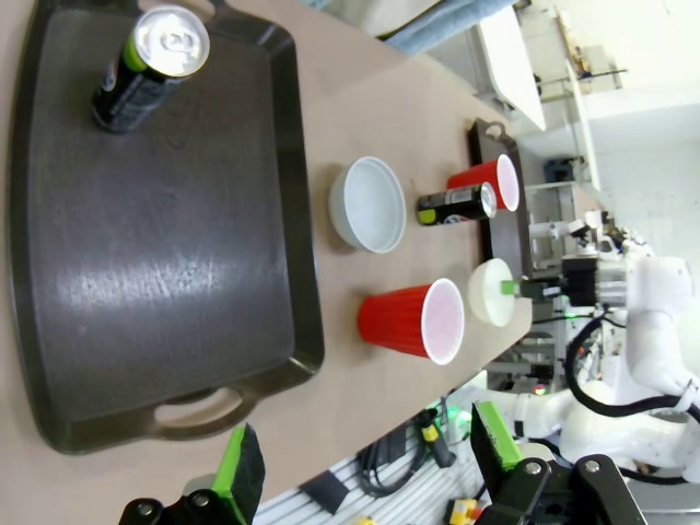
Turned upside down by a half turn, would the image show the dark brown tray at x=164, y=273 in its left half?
no
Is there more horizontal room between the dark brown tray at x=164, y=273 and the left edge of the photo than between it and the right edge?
no
